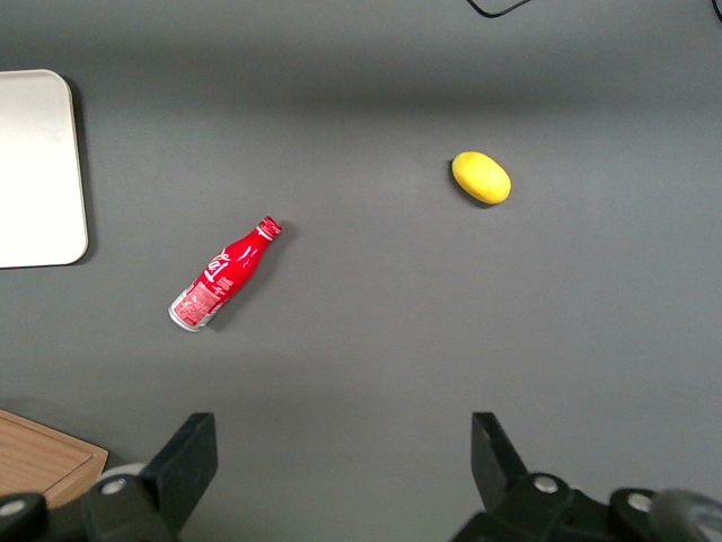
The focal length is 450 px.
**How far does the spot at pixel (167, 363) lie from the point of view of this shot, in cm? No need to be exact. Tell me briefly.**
The depth of the spot at pixel (167, 363) is 60 centimetres.

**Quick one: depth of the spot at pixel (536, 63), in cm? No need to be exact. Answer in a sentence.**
In camera coordinates, the spot at pixel (536, 63) has a depth of 56 centimetres.

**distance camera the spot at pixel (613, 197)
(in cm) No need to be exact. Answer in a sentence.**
The spot at pixel (613, 197) appears at a camera distance of 58 centimetres.

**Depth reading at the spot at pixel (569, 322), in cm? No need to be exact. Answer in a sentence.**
By my estimate, the spot at pixel (569, 322) is 60 centimetres from the camera.

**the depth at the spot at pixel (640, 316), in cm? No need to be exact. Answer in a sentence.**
In camera coordinates, the spot at pixel (640, 316) has a depth of 61 centimetres.

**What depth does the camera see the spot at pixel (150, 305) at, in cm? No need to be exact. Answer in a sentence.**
The camera depth at the spot at pixel (150, 305) is 59 centimetres.

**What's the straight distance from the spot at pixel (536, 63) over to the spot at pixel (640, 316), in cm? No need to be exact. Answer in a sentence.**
The vector from the spot at pixel (536, 63) to the spot at pixel (640, 316) has a length of 36 centimetres.

